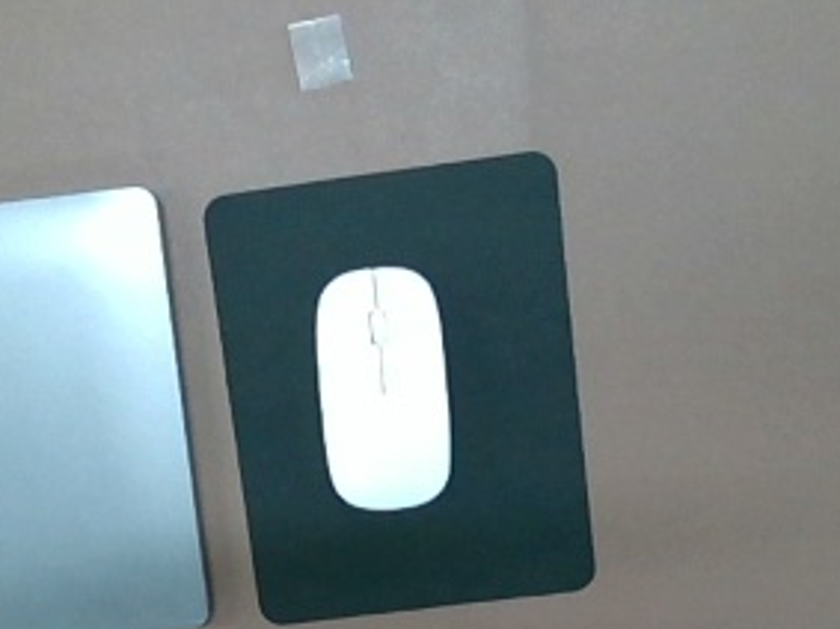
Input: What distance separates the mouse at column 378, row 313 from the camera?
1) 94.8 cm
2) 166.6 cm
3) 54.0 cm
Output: 3) 54.0 cm
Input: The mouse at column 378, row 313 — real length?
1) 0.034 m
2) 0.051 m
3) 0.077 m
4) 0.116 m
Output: 4) 0.116 m
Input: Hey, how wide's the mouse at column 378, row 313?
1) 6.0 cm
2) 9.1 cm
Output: 1) 6.0 cm
